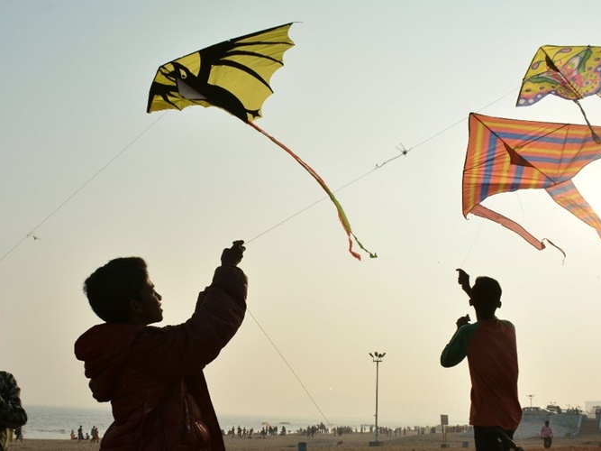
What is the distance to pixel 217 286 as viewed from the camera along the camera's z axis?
2733 millimetres

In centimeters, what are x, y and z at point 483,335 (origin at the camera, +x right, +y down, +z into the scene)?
(109, 65, 487)

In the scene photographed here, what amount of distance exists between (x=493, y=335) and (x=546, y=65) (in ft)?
14.9

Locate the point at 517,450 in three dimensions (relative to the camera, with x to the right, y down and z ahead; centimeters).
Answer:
(101, 104, 379)

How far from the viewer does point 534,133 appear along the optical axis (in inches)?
321

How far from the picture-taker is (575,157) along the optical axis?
8172mm

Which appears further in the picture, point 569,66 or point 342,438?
point 342,438

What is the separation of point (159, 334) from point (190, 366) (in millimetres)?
148

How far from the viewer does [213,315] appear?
2651mm

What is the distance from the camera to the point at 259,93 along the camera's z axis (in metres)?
6.06

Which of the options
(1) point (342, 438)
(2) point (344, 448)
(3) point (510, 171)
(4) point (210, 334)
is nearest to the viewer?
(4) point (210, 334)

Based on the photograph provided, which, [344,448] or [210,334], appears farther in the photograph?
[344,448]

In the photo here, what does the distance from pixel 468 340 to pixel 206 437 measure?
258 centimetres

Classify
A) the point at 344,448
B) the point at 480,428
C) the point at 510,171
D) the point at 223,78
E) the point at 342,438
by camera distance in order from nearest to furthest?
the point at 480,428 → the point at 223,78 → the point at 510,171 → the point at 344,448 → the point at 342,438

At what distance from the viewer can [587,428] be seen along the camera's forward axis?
50.8 metres

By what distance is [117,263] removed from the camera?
291cm

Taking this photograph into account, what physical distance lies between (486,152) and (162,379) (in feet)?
20.7

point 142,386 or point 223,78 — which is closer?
point 142,386

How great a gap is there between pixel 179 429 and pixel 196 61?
3.39 metres

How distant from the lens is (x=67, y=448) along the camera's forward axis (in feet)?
138

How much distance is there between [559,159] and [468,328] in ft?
12.5

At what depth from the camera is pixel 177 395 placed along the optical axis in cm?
269

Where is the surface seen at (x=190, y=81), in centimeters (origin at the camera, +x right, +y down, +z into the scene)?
(-76, -99, 565)
